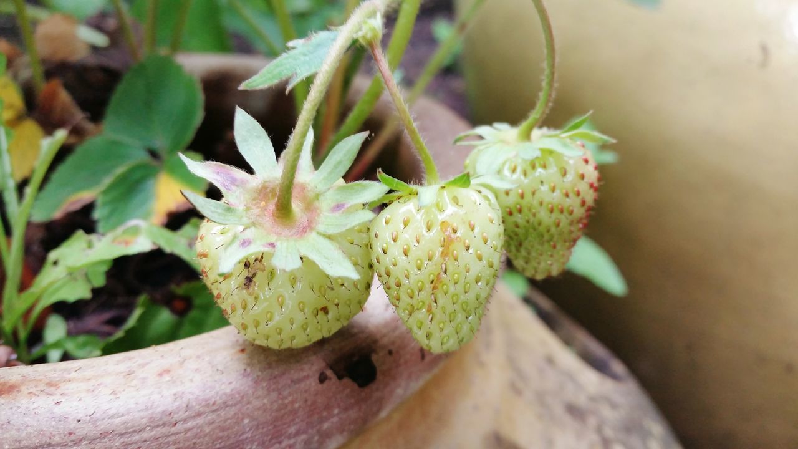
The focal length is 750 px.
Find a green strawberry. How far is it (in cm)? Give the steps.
Location: (280, 252)
Opposite edges: (245, 113), (304, 344)
Apparent size = √((304 − 245)² + (344 − 113)²) = 238 px
Physical size ≈ 3.7 cm
Distance = focal length × physical size ÷ apparent size = 750 × 3.7 ÷ 238 = 11.7 cm
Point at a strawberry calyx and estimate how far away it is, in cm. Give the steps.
Location: (308, 203)
Opposite edges: (184, 192), (370, 219)
Apparent size = √((370 − 184)² + (219 − 192)²) = 188 px
Physical size ≈ 2.9 cm
Distance = focal length × physical size ÷ apparent size = 750 × 2.9 ÷ 188 = 11.6 cm
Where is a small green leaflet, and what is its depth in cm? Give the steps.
Location: (294, 62)
Opposite edges: (242, 90), (338, 36)
Apparent size = √((338 − 242)² + (90 − 36)²) = 110 px
Physical size ≈ 1.7 cm
Distance = focal length × physical size ÷ apparent size = 750 × 1.7 ÷ 110 = 11.6 cm
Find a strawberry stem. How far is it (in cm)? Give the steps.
Location: (404, 113)
Opposite edges: (372, 42), (436, 183)
Apparent size = √((436 − 372)² + (183 − 42)²) = 155 px
Physical size ≈ 2.4 cm
Distance = focal length × physical size ÷ apparent size = 750 × 2.4 ÷ 155 = 11.6 cm
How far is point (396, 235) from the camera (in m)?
0.112
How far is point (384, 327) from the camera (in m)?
0.137
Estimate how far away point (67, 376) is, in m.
0.118
